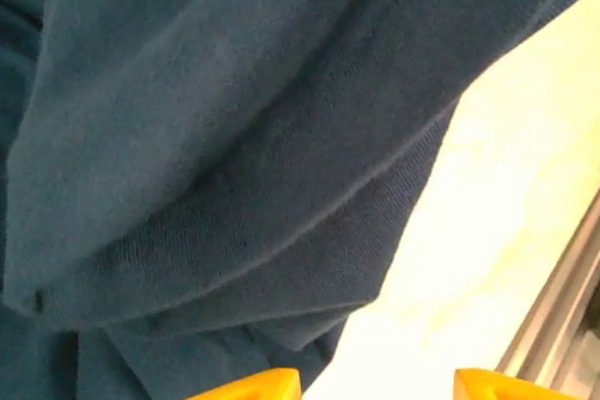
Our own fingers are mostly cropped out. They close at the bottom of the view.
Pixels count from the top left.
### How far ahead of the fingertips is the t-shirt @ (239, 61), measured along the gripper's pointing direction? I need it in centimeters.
1.7 centimeters.

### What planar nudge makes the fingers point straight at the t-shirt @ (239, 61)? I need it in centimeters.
Left: 2.1 centimeters; up: 5.3 centimeters.

